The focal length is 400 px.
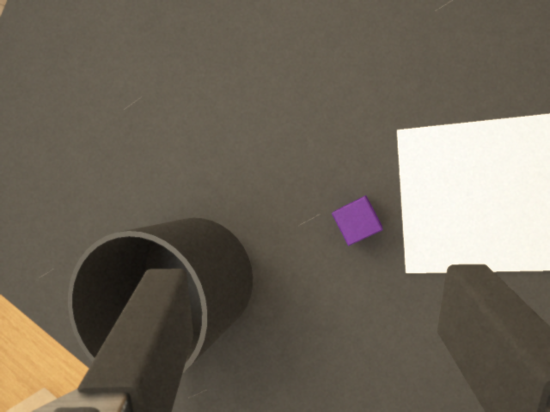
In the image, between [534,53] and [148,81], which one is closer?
[534,53]

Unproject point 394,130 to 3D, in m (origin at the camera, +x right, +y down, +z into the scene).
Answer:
(0.079, -0.050, 0.263)

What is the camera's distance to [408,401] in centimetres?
27.2

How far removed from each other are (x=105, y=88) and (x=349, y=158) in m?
0.20

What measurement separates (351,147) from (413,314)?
12.0 cm

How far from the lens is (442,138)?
0.832 feet

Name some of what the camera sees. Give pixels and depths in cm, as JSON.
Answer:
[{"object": "block", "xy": [357, 221], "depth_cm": 24.9}, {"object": "mug", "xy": [129, 261], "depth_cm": 28.7}, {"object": "tile", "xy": [476, 195], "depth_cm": 25.1}]

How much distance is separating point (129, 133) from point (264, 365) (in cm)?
20.7

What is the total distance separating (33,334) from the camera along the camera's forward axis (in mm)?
1469

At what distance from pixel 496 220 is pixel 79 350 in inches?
13.30

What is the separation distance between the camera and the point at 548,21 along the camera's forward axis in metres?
0.24

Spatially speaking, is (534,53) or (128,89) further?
(128,89)

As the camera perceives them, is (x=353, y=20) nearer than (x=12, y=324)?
Yes

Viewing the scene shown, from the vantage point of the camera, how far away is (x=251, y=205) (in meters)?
0.29

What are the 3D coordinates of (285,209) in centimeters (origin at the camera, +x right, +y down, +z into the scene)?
(0.8, 0.3, 28.5)

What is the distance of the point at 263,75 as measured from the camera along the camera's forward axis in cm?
28.3

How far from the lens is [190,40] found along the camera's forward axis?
0.29 metres

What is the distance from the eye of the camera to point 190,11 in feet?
0.96
